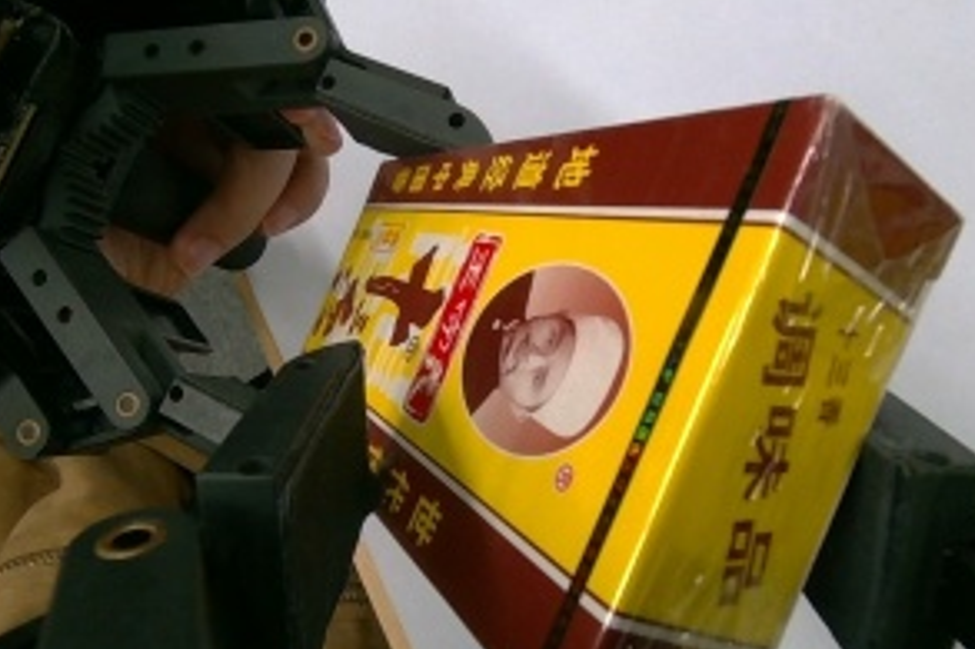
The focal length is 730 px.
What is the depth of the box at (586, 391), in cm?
6.4
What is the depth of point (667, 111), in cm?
28.8
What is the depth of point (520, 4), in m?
0.336
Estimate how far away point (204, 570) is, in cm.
7.1
